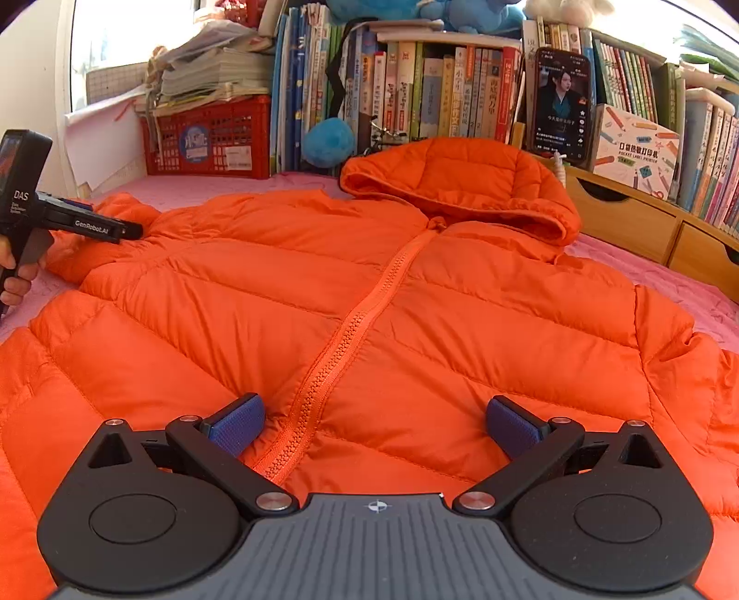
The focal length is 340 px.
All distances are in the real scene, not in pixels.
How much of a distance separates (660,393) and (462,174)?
0.999ft

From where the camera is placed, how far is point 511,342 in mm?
162

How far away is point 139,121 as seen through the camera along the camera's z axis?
1.720ft

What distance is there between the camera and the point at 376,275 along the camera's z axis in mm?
207

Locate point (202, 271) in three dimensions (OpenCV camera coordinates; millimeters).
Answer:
(-113, -31, 201)

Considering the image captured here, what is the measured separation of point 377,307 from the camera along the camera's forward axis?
0.18m

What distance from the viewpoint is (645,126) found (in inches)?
10.63

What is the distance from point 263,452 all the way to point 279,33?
537mm

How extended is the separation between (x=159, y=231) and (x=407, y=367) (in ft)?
0.84

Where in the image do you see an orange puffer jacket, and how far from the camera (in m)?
[369, 296], 0.190 m

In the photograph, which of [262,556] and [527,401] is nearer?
[262,556]

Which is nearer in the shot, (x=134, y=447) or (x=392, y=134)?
(x=134, y=447)

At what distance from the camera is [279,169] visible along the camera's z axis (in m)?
0.51

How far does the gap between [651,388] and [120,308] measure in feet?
1.04

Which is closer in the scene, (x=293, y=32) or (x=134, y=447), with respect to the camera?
(x=134, y=447)

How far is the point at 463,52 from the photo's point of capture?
347 millimetres

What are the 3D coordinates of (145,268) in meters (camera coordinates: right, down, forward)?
(-0.164, -0.036, 0.204)

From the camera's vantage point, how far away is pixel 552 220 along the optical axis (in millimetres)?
263
